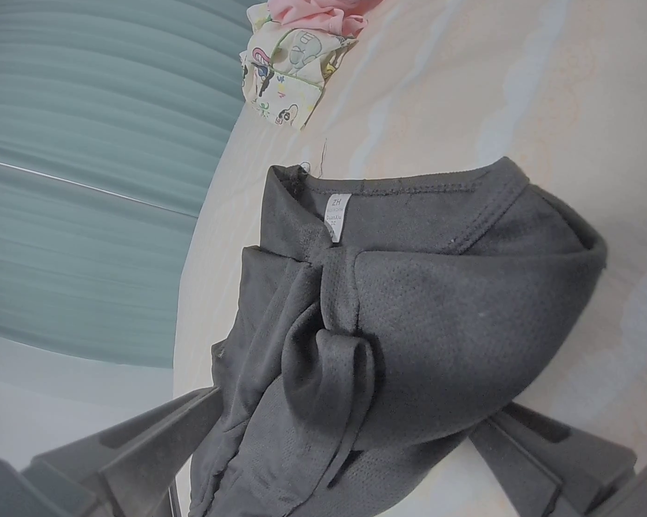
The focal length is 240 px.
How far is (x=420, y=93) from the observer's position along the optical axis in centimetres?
11.6

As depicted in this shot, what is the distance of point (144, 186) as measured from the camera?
1.263 meters

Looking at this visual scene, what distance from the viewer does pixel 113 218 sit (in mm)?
1251

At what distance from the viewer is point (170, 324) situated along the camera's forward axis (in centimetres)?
185.9

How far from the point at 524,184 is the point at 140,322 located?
236.3cm

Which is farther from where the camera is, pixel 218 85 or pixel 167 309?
pixel 167 309

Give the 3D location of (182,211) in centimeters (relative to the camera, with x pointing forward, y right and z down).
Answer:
(145.1, -93.2, -32.0)

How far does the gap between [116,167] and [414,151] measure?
1712 mm

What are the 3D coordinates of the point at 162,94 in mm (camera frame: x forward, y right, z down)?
(1055, -907, -939)

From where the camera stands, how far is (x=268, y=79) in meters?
0.261

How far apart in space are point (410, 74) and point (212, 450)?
0.409 metres

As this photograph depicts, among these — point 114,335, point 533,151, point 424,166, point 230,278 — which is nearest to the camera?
point 533,151

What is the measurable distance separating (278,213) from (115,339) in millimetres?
2412

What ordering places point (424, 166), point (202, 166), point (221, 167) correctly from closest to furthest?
point (424, 166) < point (221, 167) < point (202, 166)

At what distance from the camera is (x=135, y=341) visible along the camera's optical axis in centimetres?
174.6

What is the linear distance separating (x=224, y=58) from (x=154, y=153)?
27.28 inches

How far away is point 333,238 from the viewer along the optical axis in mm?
148

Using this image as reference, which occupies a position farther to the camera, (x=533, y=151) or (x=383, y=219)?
(x=383, y=219)

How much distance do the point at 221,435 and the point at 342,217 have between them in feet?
0.773

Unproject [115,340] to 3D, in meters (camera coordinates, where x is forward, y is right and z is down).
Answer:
(1.636, -1.833, 0.698)

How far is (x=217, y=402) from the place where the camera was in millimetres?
83

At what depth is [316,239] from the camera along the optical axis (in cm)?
15.0

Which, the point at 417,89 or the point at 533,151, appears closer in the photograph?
the point at 533,151
